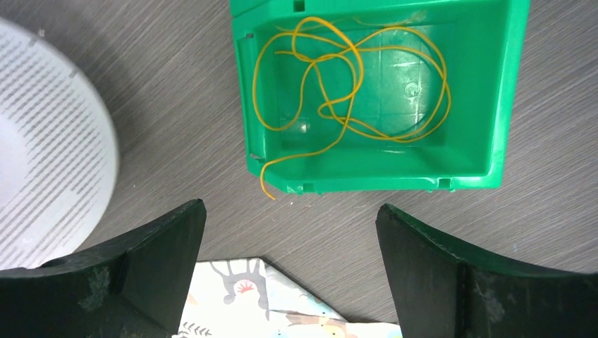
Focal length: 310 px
Give me the depth of the spot at (56,213).
Answer: The spot at (56,213) sits about 10 in away.
Where along the depth axis is the spot at (121,17), counting from the camera?
Answer: The depth is 11 in.
Need the farther of the spot at (106,256) and the spot at (53,41) from the camera.
Answer: Farther: the spot at (53,41)
What's the depth to the spot at (244,263)?
Answer: 13 in.
Does the camera see the spot at (395,253) at a greater distance than the spot at (411,144)? Reply YES or NO.
Answer: NO
How far from the spot at (395,253) is the spot at (244,263)?
Answer: Around 9 in.
